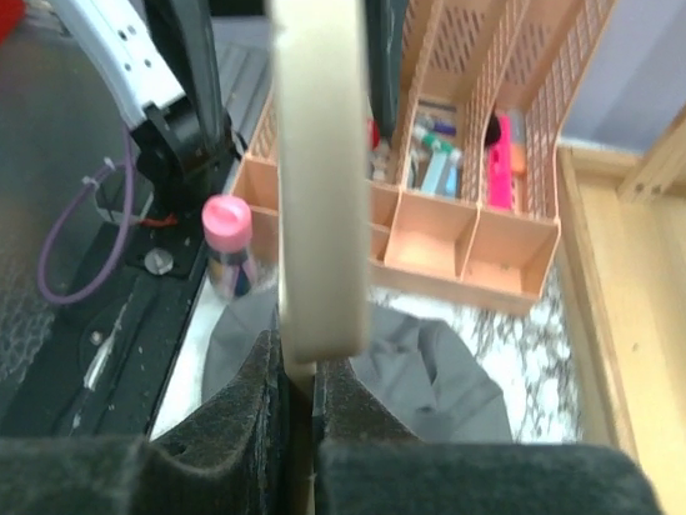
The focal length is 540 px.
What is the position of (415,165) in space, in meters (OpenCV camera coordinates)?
(0.087, -0.111, 0.663)

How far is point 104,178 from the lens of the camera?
24.57 inches

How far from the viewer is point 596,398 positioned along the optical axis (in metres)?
0.52

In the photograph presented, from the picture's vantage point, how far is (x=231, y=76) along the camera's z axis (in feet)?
2.46

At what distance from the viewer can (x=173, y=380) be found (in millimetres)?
506

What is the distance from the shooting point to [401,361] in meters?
0.47

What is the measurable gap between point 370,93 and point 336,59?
0.15 m

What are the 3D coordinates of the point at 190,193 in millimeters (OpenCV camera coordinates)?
(-160, -67, 566)

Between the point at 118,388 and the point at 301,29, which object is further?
the point at 118,388

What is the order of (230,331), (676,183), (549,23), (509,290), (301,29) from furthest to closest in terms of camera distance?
(676,183)
(549,23)
(509,290)
(230,331)
(301,29)

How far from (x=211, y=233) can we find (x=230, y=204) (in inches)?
1.16

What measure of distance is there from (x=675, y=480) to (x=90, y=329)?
22.66 inches

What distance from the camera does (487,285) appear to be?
0.60 metres

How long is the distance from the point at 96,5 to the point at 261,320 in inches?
12.16

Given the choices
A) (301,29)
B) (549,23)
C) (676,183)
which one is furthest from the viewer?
(676,183)

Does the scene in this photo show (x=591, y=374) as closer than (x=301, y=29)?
No

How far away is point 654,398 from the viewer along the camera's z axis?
21.67 inches

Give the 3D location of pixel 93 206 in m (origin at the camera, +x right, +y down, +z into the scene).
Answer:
(-0.282, -0.057, 0.601)

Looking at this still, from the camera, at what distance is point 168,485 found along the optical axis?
0.123 ft

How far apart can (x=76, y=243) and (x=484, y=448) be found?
61.5cm

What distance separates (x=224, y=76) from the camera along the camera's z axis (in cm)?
74.7

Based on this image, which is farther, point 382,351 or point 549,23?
point 549,23

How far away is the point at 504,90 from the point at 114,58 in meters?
0.49
